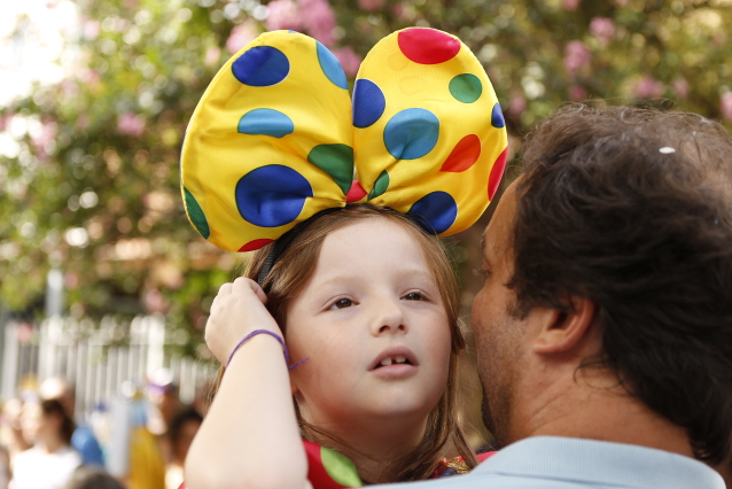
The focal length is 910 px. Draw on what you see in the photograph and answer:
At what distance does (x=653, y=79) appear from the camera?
602 cm

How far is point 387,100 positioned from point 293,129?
0.24 metres

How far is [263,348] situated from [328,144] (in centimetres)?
55

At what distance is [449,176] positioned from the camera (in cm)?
206

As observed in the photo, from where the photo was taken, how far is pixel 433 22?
18.6 ft

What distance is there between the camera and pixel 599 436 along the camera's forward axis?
1.44m

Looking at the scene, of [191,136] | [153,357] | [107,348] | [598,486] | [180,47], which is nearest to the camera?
[598,486]

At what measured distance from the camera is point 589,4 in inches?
261

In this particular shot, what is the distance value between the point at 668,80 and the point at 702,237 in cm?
503

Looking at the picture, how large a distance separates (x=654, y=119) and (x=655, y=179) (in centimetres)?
24

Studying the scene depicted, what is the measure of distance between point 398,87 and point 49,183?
4.74 metres

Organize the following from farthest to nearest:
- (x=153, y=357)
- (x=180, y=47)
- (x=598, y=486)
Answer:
(x=153, y=357), (x=180, y=47), (x=598, y=486)

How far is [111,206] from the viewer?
6.51 m

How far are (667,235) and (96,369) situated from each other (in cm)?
1203

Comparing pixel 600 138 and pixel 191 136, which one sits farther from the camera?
pixel 191 136

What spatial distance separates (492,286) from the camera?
169cm

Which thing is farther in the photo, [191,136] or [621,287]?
[191,136]

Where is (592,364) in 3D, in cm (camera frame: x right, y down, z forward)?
(36, 19, 146)

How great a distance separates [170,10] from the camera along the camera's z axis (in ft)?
21.2

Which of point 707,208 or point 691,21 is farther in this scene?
point 691,21

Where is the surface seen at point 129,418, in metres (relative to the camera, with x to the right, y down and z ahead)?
(-1.84, 1.35, 7.06)

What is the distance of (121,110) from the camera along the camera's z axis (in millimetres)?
5908

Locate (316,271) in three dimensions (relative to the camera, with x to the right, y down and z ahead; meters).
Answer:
(-0.11, 0.06, 1.92)
